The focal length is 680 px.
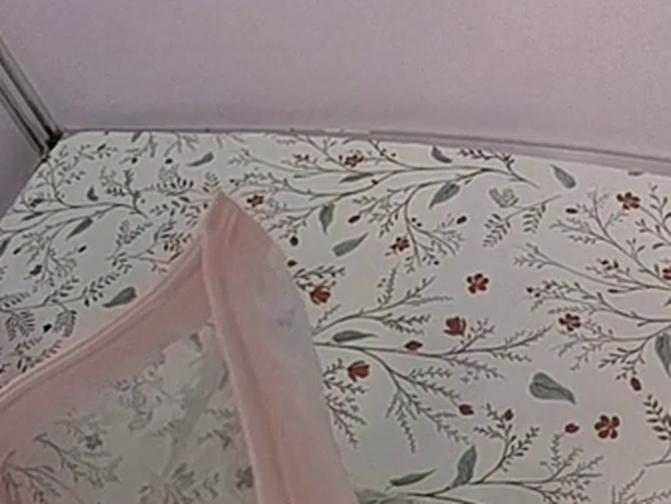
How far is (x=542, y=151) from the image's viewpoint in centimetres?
55.9

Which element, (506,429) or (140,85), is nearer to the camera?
(506,429)

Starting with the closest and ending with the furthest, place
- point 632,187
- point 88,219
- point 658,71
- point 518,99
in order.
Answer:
point 658,71 → point 632,187 → point 518,99 → point 88,219

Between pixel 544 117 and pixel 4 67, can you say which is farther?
pixel 4 67

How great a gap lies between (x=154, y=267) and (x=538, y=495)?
0.363 m

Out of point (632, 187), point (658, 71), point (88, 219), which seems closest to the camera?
point (658, 71)

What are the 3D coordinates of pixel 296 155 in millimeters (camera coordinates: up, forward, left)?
(89, 623, 35)

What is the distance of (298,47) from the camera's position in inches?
23.02

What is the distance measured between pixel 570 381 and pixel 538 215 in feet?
0.478

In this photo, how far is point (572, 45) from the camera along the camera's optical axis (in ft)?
1.624

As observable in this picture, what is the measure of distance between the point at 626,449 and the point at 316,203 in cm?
31.7

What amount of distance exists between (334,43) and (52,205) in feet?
1.096

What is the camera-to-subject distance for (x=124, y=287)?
22.22 inches

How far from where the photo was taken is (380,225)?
544 millimetres

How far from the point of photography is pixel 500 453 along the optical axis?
1.316ft

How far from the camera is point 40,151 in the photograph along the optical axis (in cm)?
78.8

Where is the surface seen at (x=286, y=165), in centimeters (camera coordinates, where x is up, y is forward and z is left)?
(7.9, 61.7, 4.4)

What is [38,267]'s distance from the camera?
60.7cm

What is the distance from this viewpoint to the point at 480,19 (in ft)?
1.664

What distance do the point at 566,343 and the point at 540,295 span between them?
43 millimetres

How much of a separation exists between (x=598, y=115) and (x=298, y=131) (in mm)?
284

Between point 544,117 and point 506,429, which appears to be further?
point 544,117

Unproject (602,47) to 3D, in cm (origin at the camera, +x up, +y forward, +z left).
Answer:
(16.0, 48.6, -20.7)
